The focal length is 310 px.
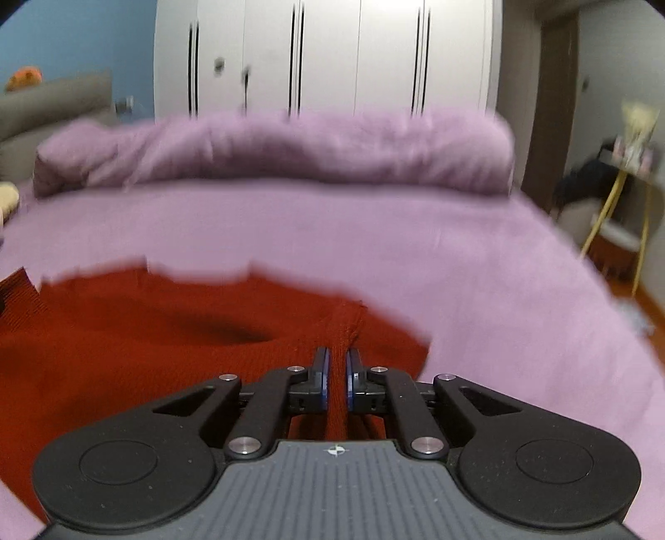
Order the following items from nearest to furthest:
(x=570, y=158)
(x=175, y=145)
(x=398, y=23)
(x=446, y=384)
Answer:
(x=446, y=384) → (x=175, y=145) → (x=398, y=23) → (x=570, y=158)

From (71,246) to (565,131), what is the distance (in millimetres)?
3132

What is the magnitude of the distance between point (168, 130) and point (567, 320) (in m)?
0.982

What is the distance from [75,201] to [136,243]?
55.9cm

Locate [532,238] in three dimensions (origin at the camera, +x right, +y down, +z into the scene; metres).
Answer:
(0.338, -0.081, 0.455)

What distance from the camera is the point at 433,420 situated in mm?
66

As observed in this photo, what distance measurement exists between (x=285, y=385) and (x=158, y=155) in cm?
85.2

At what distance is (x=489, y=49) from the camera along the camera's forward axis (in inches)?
50.42

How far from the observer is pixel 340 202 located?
57.2cm

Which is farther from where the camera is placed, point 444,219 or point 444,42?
point 444,42

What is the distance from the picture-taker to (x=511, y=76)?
2.225 m

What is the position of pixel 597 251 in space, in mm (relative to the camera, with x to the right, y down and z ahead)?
(1508, -197, 1320)

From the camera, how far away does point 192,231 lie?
47.1cm

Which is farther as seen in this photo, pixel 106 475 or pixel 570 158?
pixel 570 158

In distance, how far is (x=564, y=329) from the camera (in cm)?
27.2

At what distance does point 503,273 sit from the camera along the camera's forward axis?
366 mm

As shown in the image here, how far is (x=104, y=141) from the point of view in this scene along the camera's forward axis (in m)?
0.730

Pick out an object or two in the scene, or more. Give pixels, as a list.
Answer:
- yellow-legged side table (609, 201)
